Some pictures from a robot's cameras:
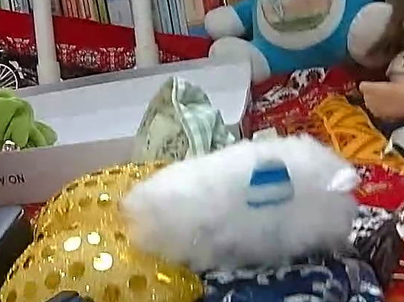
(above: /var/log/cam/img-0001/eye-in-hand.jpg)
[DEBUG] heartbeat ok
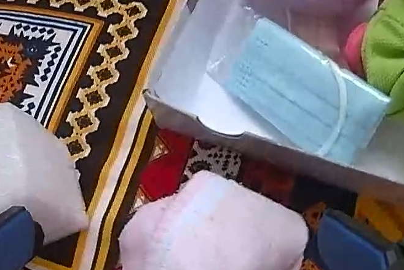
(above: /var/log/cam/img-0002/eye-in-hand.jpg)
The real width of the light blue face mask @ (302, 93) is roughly 4.0 cm.
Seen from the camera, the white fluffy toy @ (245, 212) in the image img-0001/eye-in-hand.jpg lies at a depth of 16.6 cm.
